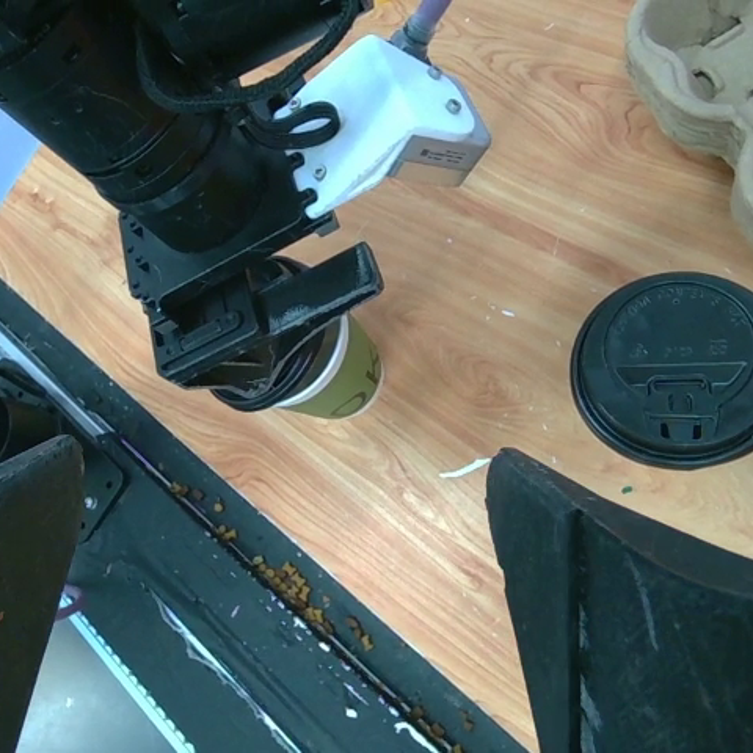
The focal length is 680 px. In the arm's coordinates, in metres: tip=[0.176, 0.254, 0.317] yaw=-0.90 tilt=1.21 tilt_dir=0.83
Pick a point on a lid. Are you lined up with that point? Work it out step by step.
Lid: at (684, 353)
Going straight down, the gripper lands at: (506, 535)
Gap right in the image ~ 0.101 m
Gap up in the image ~ 0.066 m
Image right, in the arm's axes = (cos(yaw), sin(yaw)) = (cos(-0.90), sin(-0.90)) = (0.622, -0.783)
Image up, in the arm's axes = (-sin(yaw), cos(yaw)) = (0.783, 0.622)
Move = gap right * image right + gap up * image up = 0.101 * (0.622, -0.783) + 0.066 * (0.783, 0.622) = (0.115, -0.038) m
New position = tip + move = (0.176, 0.254) + (0.115, -0.038) = (0.291, 0.216) m
Distance to move = sqrt(0.115**2 + (-0.038)**2) = 0.121 m
Lined up (within 0.02 m)? 0.121 >= 0.02, so no
